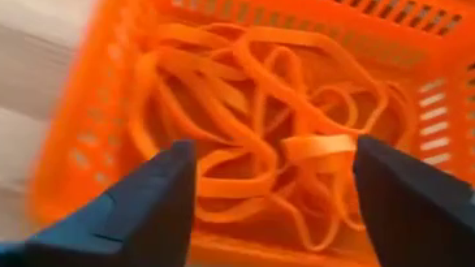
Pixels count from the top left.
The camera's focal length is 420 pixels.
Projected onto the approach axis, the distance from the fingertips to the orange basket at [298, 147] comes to 41 mm.
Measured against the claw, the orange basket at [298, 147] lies right.
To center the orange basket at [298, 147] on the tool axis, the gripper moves 10 mm to the right and 21 mm down.
